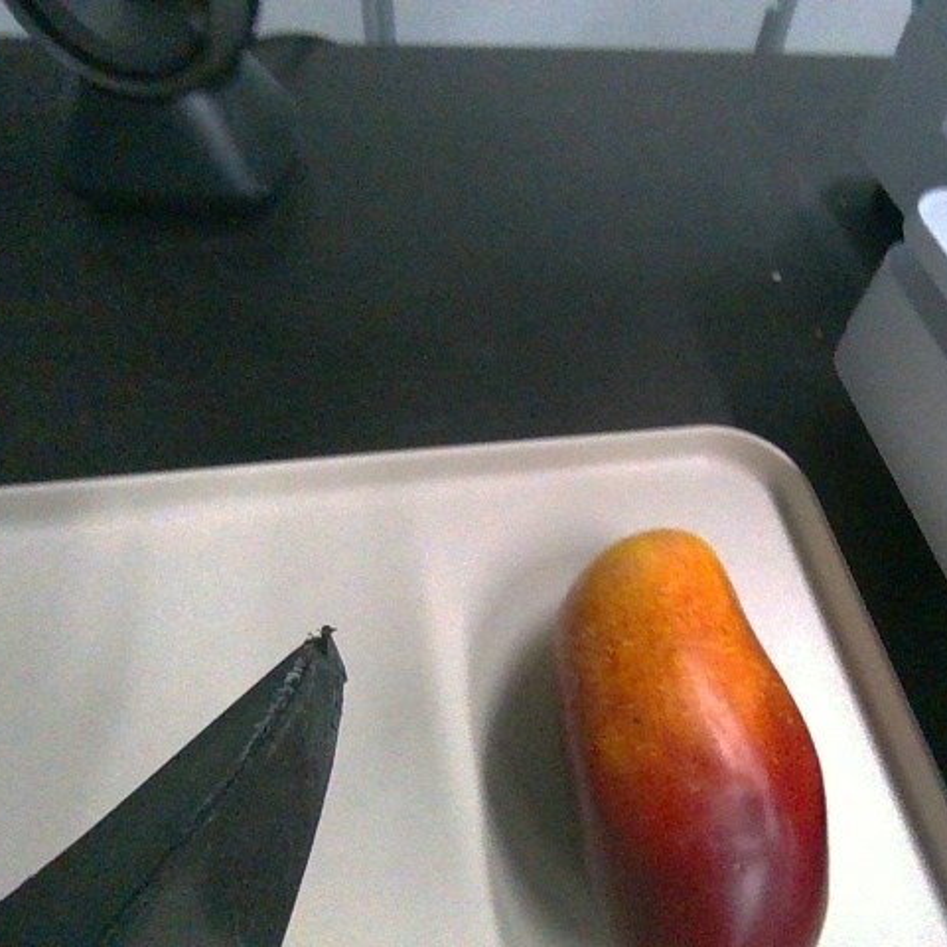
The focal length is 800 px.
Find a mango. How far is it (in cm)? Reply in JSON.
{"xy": [693, 740], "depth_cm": 17.5}
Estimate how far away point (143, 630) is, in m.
0.234
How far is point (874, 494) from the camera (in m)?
0.299
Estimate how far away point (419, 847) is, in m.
0.207
